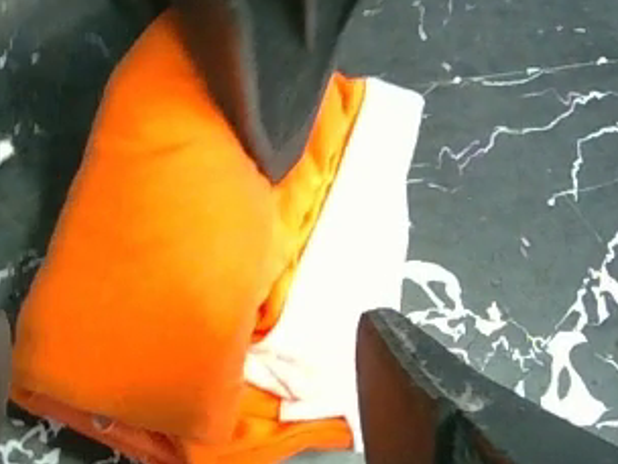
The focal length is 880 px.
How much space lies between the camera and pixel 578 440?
0.300ft

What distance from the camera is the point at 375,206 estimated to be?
247 millimetres

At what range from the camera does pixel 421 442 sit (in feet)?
0.34

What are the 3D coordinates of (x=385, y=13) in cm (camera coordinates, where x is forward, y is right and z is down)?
(27.9, 2.3, -6.9)

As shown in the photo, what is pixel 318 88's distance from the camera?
8.21 inches

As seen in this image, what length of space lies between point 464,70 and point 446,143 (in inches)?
1.08

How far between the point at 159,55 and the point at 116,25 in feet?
0.20

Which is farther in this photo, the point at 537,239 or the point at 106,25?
the point at 537,239

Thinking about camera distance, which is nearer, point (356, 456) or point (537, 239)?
point (356, 456)

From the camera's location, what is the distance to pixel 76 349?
17.8cm

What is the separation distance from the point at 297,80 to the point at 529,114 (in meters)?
0.12

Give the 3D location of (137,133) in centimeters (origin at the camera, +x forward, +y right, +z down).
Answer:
(18.7, -3.7, -2.1)

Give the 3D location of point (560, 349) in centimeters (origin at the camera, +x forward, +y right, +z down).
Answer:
(26.9, 7.3, 3.5)

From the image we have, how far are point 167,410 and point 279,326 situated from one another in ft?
0.14

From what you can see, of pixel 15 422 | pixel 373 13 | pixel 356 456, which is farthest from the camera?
pixel 373 13

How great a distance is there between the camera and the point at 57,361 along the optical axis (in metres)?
0.18

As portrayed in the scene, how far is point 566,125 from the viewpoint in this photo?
294 millimetres

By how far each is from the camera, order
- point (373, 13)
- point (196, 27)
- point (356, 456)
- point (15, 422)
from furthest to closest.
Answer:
point (373, 13) > point (356, 456) > point (15, 422) > point (196, 27)

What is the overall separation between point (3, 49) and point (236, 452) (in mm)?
121

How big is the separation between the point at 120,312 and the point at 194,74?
2.12 inches

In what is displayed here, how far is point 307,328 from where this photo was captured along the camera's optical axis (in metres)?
0.22

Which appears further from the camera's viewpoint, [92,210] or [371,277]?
[371,277]

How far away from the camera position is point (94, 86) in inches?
9.26
